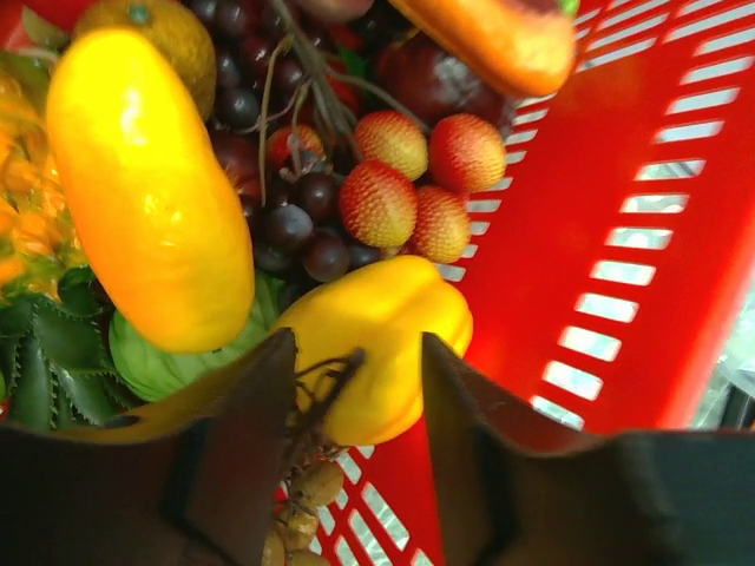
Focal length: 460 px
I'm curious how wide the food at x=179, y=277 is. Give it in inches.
2.1 inches
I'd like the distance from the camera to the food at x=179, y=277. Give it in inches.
6.3 inches
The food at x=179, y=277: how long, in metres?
0.112 metres
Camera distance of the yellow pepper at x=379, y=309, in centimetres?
19.0 centimetres
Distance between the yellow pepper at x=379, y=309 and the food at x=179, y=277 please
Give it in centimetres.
7.7 centimetres
